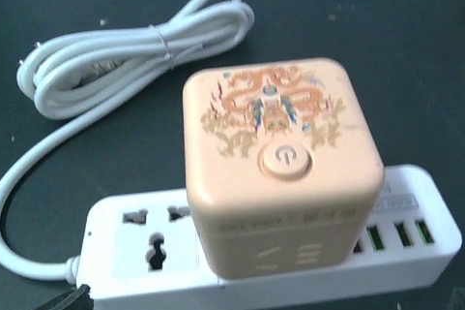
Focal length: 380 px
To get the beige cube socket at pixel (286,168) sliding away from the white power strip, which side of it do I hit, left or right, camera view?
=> Right.
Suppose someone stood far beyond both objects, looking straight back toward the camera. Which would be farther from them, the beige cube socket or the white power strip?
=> The beige cube socket.
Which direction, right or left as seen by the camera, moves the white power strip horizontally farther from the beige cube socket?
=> Right.
